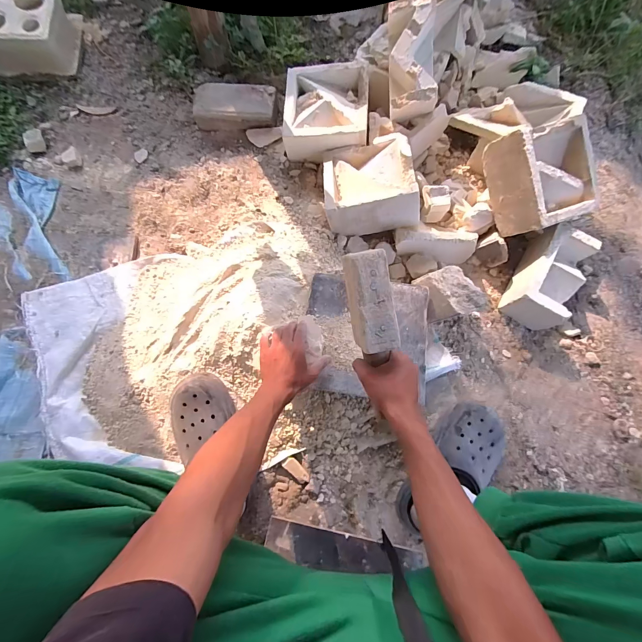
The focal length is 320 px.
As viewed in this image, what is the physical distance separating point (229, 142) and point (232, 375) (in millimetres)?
631

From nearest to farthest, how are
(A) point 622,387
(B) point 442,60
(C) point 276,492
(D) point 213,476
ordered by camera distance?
(D) point 213,476 < (C) point 276,492 < (A) point 622,387 < (B) point 442,60

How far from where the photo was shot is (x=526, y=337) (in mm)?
734

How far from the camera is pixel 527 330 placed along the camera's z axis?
2.432 feet

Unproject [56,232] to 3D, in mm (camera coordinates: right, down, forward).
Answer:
(-639, -213, 754)

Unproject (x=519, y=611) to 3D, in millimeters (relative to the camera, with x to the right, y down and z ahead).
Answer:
(165, 243, 270)

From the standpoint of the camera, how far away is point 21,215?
0.764m

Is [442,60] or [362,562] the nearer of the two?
[362,562]

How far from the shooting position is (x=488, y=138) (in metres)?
0.803

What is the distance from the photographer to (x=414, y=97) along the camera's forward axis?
0.704 meters

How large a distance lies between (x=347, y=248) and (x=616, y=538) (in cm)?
61.2

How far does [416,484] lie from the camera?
0.381m

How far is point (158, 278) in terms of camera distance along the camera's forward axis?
28.70 inches

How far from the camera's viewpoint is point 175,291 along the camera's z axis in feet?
2.266

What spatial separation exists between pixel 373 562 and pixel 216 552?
0.340m

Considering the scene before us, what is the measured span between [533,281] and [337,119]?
1.864 feet

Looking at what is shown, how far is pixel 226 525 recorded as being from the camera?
277 millimetres

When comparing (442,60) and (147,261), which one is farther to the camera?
(442,60)

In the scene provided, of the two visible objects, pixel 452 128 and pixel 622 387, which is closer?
pixel 622 387

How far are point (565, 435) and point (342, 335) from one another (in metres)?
0.498

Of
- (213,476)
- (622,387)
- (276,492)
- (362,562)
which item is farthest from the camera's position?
(622,387)

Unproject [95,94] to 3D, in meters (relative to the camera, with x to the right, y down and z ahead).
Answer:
(-0.649, -0.647, 0.904)

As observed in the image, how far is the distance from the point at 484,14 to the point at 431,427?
42.95 inches
